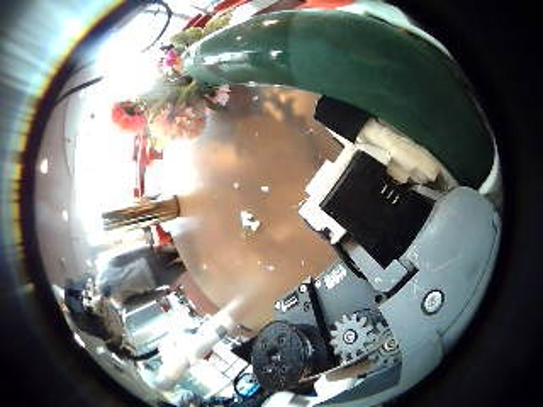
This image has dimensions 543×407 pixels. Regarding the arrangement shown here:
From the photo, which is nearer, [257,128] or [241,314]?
[257,128]

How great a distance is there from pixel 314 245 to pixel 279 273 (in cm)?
9.3

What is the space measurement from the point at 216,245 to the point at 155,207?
0.817ft

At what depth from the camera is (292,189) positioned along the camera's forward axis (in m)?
0.178

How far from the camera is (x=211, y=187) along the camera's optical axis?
275mm

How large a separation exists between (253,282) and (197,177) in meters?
0.287

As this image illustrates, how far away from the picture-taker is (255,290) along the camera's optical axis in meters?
0.256

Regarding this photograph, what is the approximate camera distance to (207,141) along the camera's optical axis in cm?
26.1

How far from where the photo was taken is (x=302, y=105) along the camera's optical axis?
0.489 ft

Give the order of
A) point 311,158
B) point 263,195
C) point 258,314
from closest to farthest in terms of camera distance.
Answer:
point 311,158
point 263,195
point 258,314

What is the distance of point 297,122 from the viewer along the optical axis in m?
0.158

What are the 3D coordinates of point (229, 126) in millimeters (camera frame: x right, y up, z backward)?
(-72, 143, -221)

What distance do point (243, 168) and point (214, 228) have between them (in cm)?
16.6

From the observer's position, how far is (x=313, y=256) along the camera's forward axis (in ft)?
0.579

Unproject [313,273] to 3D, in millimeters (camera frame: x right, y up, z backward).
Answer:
(73, -117, -180)

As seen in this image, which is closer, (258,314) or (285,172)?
(285,172)

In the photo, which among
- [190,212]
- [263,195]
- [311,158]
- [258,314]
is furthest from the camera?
[190,212]

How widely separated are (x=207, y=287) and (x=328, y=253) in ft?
1.517

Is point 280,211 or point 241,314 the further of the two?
point 241,314

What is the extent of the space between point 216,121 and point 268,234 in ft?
0.847

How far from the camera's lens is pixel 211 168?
0.266 m

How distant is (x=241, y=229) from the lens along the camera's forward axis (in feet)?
0.798

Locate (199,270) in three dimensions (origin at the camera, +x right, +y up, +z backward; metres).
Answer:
(-0.249, -0.258, -0.399)
